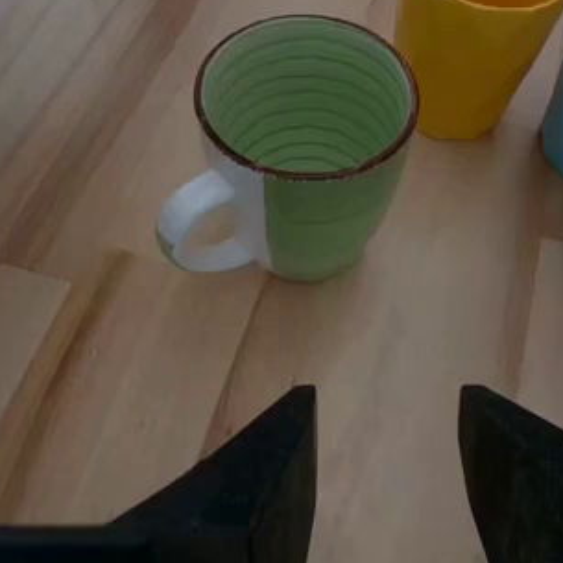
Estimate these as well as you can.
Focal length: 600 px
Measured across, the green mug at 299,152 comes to 80 mm.
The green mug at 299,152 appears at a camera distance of 288 mm.
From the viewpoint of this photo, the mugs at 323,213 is 234 mm away.
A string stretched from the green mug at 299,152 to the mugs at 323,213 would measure 68 mm.
